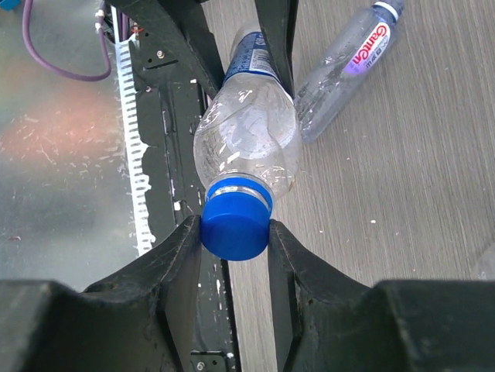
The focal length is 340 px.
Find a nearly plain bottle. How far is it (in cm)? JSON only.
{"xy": [365, 39], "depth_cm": 35.3}
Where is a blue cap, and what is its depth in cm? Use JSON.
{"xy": [235, 212], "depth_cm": 13.0}
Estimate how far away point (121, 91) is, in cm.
50.8
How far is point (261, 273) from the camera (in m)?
0.439
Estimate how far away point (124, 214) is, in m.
0.502
